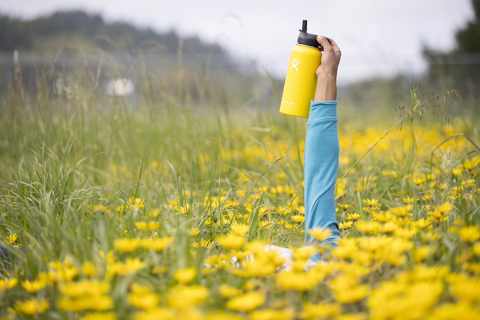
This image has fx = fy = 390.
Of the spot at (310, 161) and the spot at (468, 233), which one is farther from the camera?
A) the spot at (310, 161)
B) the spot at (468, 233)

A

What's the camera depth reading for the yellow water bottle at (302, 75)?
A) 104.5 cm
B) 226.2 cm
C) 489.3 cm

A

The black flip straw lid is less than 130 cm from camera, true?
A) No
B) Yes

B

